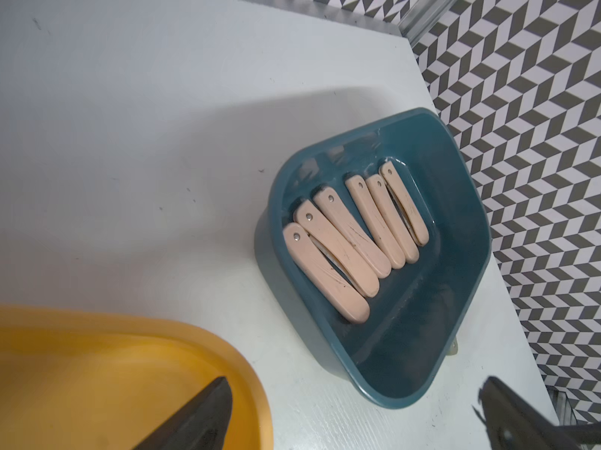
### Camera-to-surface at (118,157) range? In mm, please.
The distance from the camera to the surface at (118,157) is 167mm.

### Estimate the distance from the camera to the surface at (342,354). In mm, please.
By my estimate, the surface at (342,354) is 136mm from the camera.

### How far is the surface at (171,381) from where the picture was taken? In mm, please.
Seen from the camera, the surface at (171,381) lies at a depth of 144mm.

